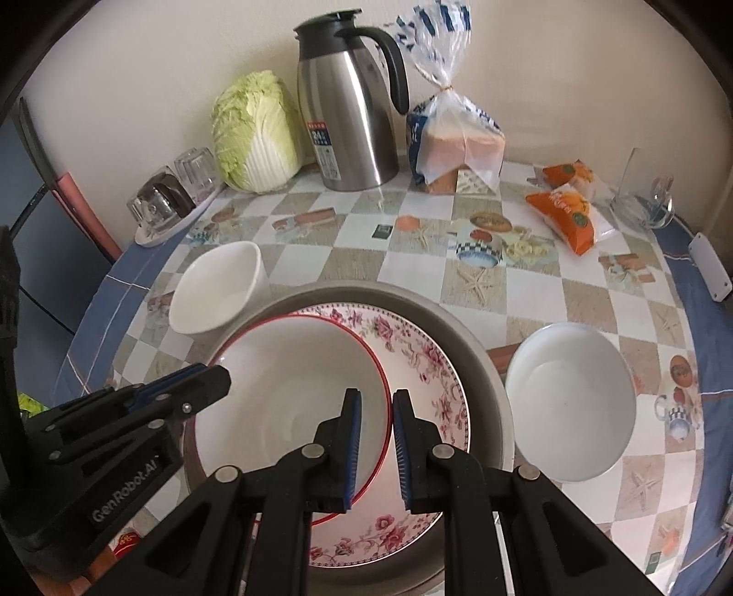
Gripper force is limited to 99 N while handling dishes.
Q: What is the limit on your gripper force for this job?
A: 99 N
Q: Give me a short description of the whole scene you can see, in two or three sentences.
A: A table with a checked, picture-printed cover holds a metal basin with plates in it, and white bowls sit on either side. Along the back are a cabbage, a steel jug, a bag of bread, orange packets and some glassware. Black gripper jaws reach in from the bottom, close to the edge of a plate.
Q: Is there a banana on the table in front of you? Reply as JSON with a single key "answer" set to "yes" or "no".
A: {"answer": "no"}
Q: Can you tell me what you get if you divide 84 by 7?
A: It's 12
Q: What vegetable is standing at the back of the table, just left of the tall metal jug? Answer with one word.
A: Cabbage
Q: What's the distance from my viewpoint to the round bowl at [570, 402] (metres)? Digits only.
A: 0.189
Q: Find the depth of the floral plate at [427, 366]. Give it in metres. Digits only.
A: 0.185
Q: camera to the surface at [300, 339] distance pls
Give it in metres. Digits only.
A: 0.159
